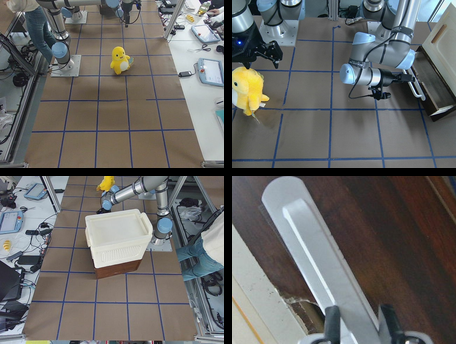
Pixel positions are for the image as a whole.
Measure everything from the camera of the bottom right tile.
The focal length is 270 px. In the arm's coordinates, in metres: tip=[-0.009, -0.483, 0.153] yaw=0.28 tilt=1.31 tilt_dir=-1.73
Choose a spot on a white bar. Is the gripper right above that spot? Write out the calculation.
White bar: at (318, 261)
Where the gripper would land: (360, 314)
Offset right in the image ≈ -0.036 m
Offset up in the image ≈ 0.015 m
Image right, in the arm's axes = (cos(yaw), sin(yaw)) = (cos(0.28), sin(0.28)) = (0.961, 0.276)
Image up, in the arm's axes = (-sin(yaw), cos(yaw)) = (-0.276, 0.961)
Move = offset right × image right + offset up × image up = -0.036 × (0.961, 0.276) + 0.015 × (-0.276, 0.961) = (-0.039, 0.004) m
Goal = tip + move = (-0.009, -0.483) + (-0.039, 0.004) = (-0.048, -0.479) m
Distance to move = √((-0.039)² + 0.004²) = 0.039 m
Lined up (within 0.02 m)? 0.039 ≥ 0.02, so no
